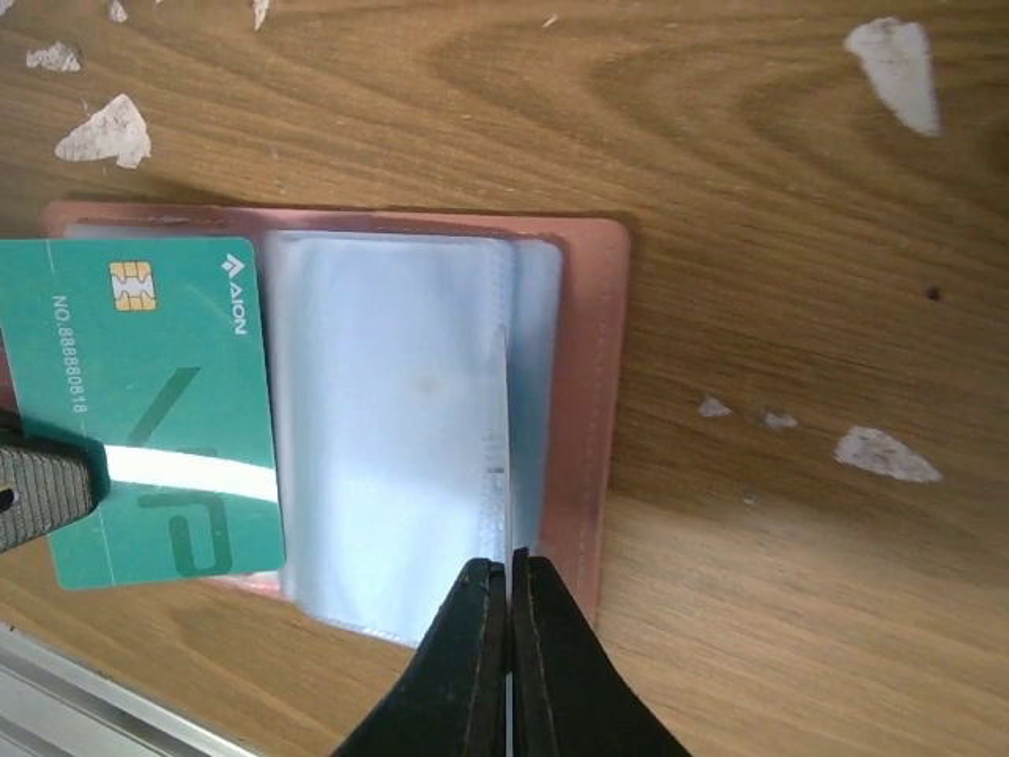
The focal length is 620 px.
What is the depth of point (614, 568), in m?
0.141
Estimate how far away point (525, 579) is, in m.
0.080
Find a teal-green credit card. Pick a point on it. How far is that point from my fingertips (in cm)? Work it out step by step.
Where the fingertips would meet: at (510, 593), depth ≈ 9.6 cm
Teal-green credit card: at (134, 335), depth ≈ 13.8 cm
Ahead = object depth - fingertip depth = 13.8 - 9.6 = 4.2 cm
Right of the fingertips ≈ -8.5 cm
Down from the fingertips ≈ -4.3 cm
Distance = √(ahead² + right² + down²) = √(4.2² + (-8.5)² + (-4.3)²) = 10.4 cm
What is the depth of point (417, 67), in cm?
13.4
